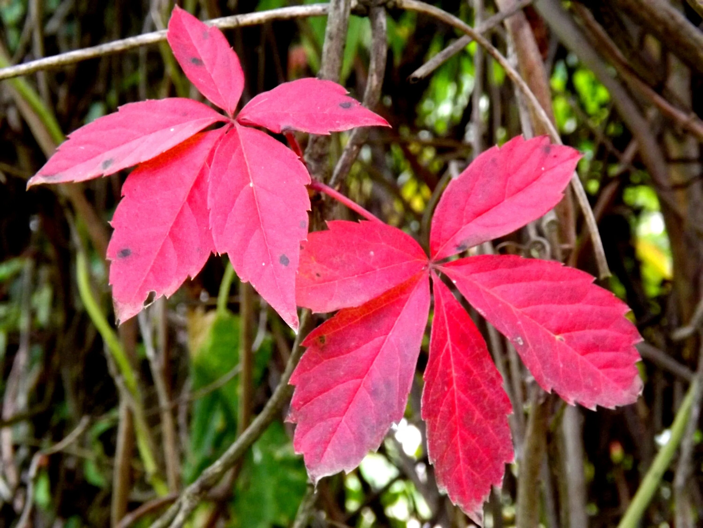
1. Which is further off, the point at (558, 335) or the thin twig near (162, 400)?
The thin twig near (162, 400)
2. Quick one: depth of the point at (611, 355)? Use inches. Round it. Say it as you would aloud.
Seven inches
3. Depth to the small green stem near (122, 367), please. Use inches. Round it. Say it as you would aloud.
Thirteen inches
